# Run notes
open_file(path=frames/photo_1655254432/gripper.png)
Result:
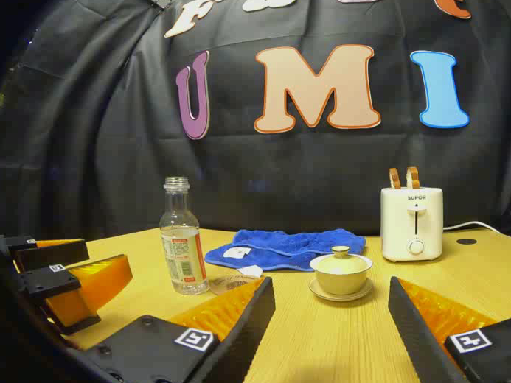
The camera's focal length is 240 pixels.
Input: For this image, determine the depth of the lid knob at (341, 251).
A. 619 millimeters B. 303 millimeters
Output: B.
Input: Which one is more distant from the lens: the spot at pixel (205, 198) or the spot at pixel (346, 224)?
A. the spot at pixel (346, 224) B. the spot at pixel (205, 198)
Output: B.
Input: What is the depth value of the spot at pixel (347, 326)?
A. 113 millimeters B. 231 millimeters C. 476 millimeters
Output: B.
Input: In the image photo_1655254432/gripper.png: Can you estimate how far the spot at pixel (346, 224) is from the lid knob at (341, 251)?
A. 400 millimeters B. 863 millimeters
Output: A.
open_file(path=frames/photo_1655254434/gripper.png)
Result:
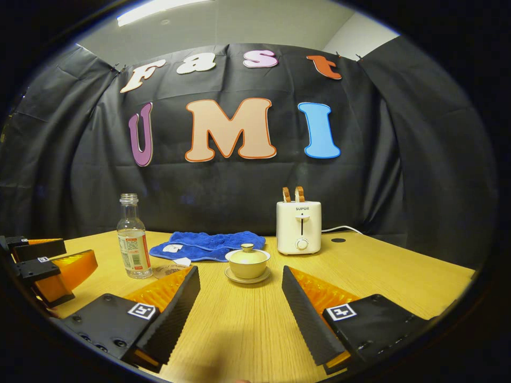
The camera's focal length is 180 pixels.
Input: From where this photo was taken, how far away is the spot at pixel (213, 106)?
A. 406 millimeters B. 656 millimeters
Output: B.
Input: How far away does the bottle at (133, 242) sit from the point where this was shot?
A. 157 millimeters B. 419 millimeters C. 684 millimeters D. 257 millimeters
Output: D.
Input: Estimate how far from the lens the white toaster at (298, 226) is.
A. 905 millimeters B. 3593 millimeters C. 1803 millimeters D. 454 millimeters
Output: D.
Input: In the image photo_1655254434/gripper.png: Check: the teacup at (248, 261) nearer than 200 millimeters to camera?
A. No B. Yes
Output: A.
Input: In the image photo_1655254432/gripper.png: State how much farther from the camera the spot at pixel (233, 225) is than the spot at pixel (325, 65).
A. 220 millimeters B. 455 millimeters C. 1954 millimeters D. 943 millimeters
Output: A.
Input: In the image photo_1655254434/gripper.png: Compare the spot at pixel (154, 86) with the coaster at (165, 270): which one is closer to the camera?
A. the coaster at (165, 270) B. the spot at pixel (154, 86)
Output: A.
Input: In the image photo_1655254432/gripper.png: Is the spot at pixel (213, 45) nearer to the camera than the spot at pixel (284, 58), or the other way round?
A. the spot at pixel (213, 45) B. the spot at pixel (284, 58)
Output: B.
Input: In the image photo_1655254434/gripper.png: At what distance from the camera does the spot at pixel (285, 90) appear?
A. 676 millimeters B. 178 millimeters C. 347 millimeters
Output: A.
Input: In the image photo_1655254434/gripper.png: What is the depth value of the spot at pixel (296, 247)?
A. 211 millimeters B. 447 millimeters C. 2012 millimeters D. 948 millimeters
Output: B.
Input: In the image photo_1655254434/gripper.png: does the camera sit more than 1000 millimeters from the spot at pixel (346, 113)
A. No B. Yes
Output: A.
